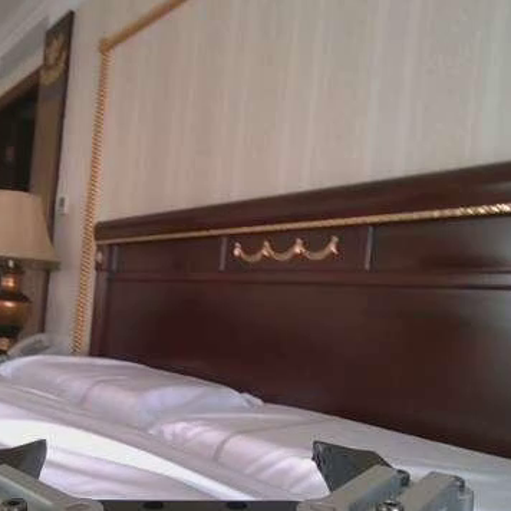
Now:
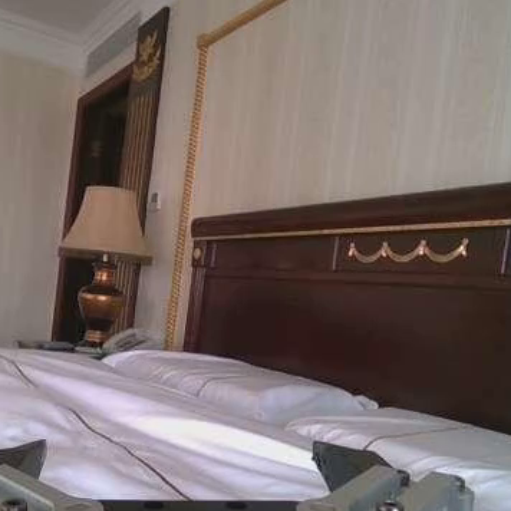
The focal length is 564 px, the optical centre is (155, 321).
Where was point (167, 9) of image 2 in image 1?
[71, 12]
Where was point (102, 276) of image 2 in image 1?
[8, 282]
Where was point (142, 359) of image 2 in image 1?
[38, 365]
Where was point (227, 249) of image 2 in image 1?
[127, 252]
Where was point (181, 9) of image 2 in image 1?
[84, 13]
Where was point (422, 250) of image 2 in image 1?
[299, 248]
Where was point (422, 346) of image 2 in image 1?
[301, 343]
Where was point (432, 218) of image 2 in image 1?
[307, 217]
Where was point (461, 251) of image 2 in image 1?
[332, 249]
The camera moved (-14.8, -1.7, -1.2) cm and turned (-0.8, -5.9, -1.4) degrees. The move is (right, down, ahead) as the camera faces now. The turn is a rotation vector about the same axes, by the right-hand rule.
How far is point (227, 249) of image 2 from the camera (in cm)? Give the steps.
Same point in image 1: (127, 252)
Lens distortion: small
Corrected for the turn = (127, 252) rotated by (0.8, 5.9, 1.4) degrees = (187, 244)
Shift in x = 187 − 227 = -40 px
Pixels from centre = 187 − 155 = 32 px
Depth = (focal length × move right − pixels from centre × move ahead) ÷ shift = (564 × (-14.8) − 32 × (-1.2)) ÷ (-40) = (-8347.2 − (-38.4)) ÷ (-40) = -8308.8 ÷ (-40) = 207.7 cm
